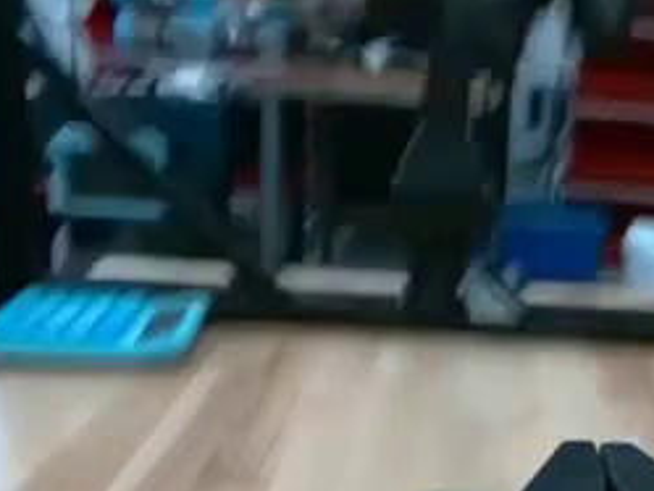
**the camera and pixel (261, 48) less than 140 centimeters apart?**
No

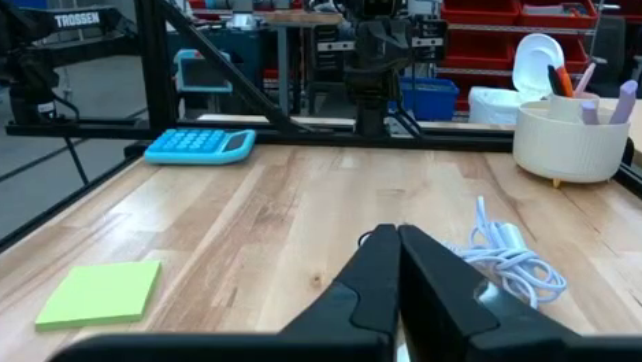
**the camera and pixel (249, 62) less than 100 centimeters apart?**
No

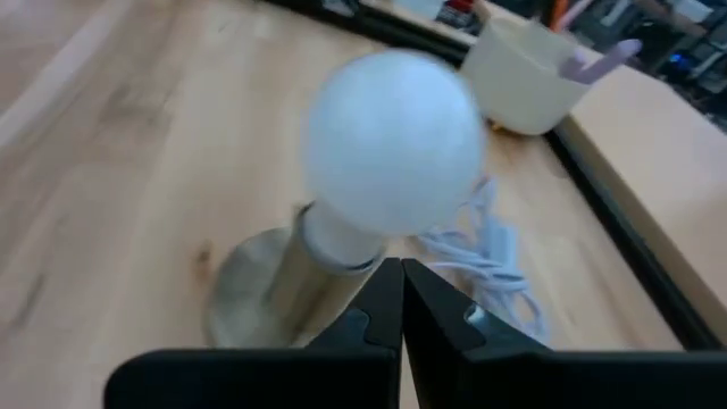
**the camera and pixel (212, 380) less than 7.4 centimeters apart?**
Yes

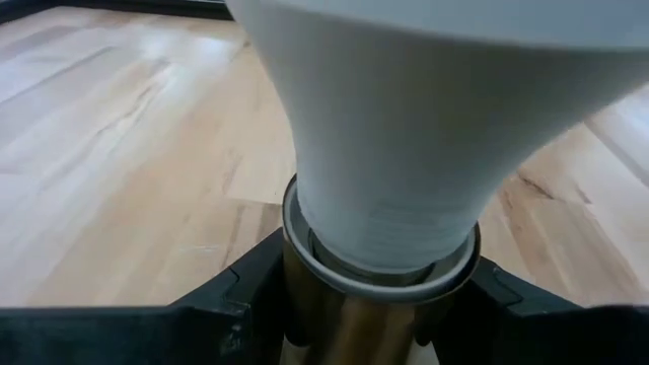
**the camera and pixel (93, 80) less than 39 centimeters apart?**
Yes

